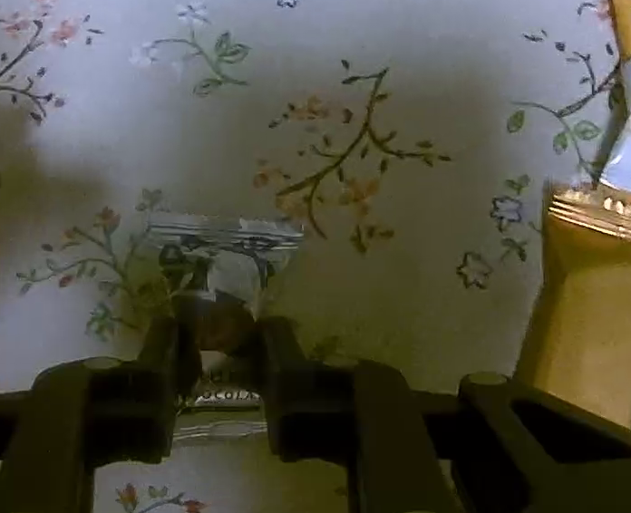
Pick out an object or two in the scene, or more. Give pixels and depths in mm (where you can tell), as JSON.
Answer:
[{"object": "gold packet", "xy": [599, 304], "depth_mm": 158}, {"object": "small clear wrapped snack", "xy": [218, 260]}]

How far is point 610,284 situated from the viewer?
0.523 feet

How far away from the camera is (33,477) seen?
64 mm

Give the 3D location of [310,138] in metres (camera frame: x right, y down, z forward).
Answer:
(-0.001, -0.034, 0.190)

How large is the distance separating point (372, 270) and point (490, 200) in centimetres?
3.7

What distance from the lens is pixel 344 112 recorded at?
0.191 m

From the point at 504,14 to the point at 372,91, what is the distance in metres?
0.048

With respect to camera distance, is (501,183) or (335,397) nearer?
(335,397)

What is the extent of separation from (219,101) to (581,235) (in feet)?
0.360

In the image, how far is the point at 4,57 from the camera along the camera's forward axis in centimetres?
20.4

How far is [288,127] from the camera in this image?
19.2 cm

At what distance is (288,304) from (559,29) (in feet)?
0.375

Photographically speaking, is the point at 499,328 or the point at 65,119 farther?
the point at 65,119

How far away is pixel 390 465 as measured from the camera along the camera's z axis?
0.237ft

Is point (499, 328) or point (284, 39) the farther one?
point (284, 39)

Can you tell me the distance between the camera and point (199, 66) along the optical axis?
198 millimetres

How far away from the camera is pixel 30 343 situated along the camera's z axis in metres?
0.184

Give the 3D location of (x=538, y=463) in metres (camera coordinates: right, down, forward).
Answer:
(0.026, 0.024, 0.072)
